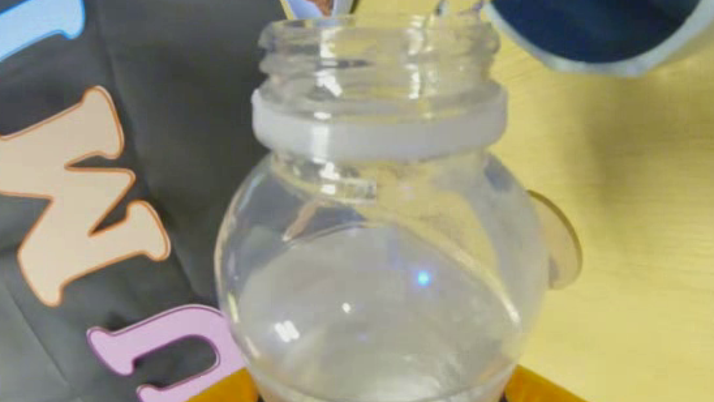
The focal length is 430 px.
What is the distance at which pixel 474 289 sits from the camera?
7.1cm

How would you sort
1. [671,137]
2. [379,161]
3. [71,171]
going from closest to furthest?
[379,161] < [671,137] < [71,171]

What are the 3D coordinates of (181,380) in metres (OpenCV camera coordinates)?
(-0.347, 0.398, 0.714)

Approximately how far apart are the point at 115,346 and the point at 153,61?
60.0cm

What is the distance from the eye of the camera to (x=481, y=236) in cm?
7.2

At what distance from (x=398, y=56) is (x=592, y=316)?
1.065 feet

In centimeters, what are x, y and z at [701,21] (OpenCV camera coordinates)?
(7.0, -4.3, 5.8)

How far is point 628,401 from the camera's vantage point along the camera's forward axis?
279mm

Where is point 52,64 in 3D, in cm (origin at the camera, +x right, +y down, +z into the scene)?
(-56.8, -28.1, 60.1)

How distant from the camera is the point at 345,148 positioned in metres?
0.064

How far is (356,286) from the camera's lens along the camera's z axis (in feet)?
0.227

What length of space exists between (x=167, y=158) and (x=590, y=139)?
657 mm

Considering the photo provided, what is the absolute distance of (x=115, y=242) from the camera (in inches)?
26.15

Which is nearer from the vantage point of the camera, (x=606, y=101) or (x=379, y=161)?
(x=379, y=161)

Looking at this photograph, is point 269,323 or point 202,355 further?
point 202,355

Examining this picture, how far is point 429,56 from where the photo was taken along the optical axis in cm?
6.2

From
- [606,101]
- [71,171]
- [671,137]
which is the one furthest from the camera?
[71,171]

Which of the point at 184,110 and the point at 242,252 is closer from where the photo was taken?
the point at 242,252

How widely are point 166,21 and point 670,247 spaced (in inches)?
31.87

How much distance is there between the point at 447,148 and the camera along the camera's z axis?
0.065 metres

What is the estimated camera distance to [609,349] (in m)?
0.287

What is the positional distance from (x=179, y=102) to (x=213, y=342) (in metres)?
0.501
